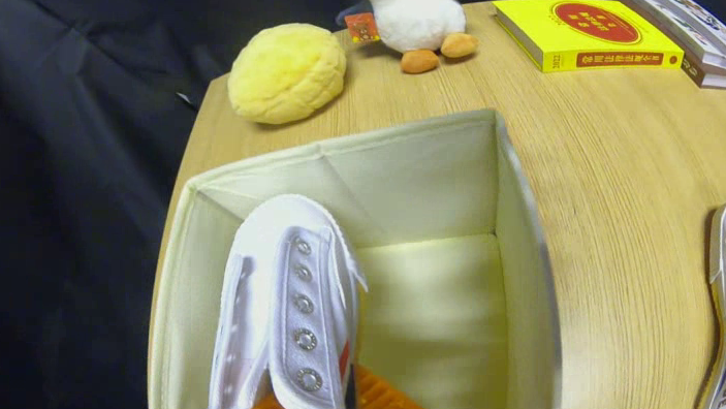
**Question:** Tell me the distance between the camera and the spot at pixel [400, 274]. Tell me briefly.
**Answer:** Looks like 27.9 centimetres.

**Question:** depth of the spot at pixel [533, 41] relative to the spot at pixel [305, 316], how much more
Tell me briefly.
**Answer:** By about 21.7 centimetres.

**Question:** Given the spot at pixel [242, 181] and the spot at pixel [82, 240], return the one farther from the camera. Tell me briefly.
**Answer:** the spot at pixel [82, 240]

